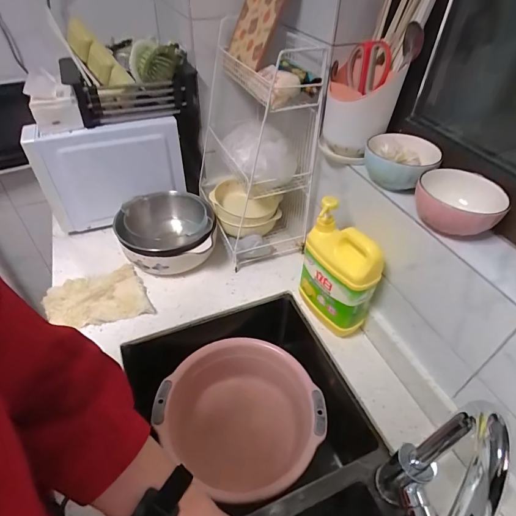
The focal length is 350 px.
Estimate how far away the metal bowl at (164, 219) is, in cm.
81.8
